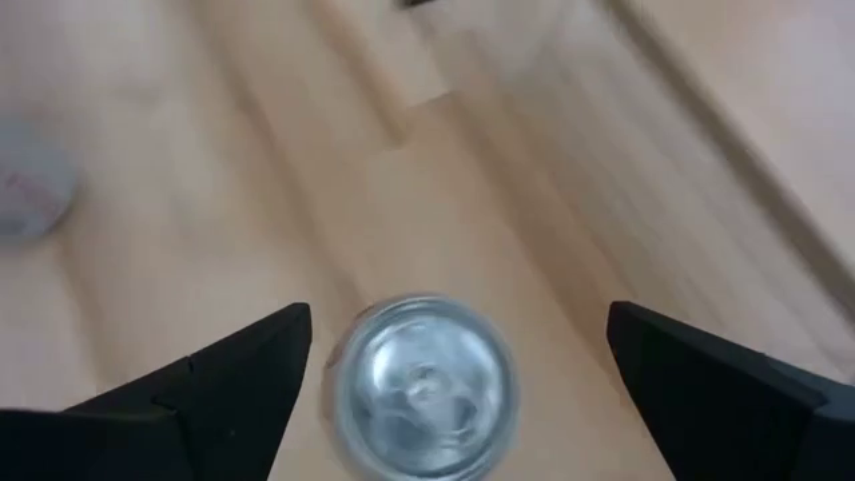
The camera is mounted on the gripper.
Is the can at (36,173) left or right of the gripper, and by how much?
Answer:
Roughly 0.213 m left.
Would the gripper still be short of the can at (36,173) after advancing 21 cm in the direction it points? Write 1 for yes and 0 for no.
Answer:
0
